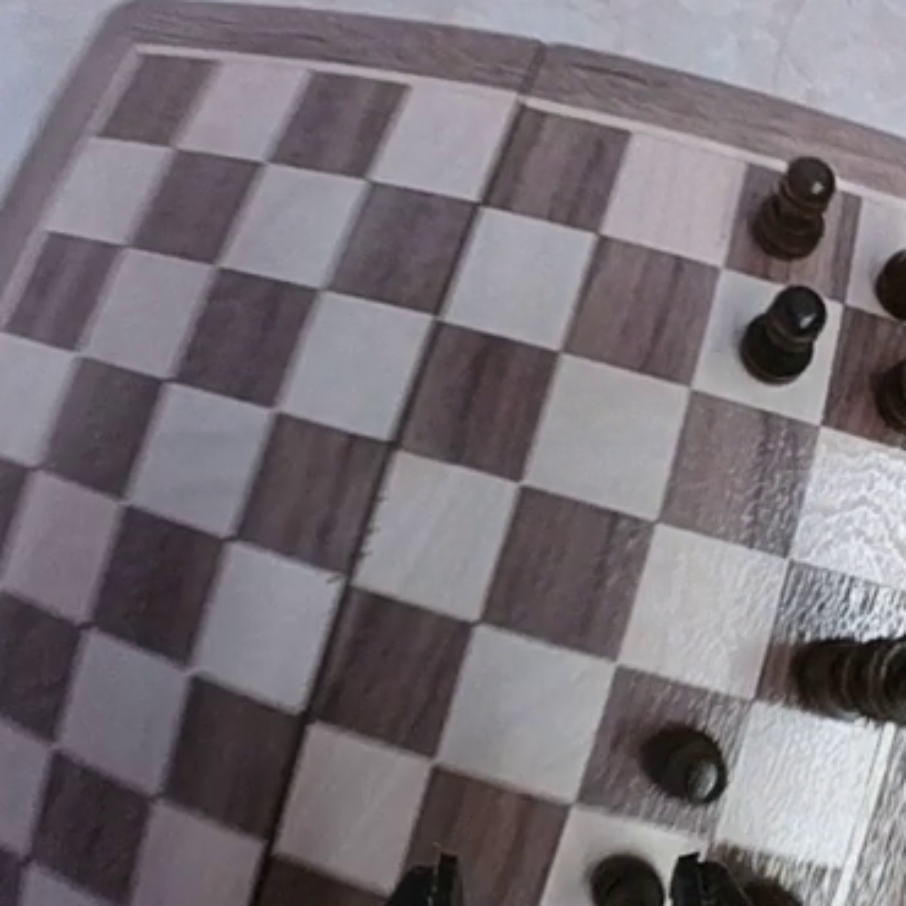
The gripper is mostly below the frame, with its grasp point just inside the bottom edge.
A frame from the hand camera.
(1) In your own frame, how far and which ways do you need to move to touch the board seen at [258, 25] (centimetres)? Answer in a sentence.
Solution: To land the fingertips on the board seen at [258, 25], translate the gripper 8.5cm left, 10.7cm up and 18.7cm forward.
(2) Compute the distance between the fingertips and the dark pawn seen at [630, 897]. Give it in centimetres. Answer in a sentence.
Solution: The gap from the gripper tips to the dark pawn seen at [630, 897] is around 7.6cm.
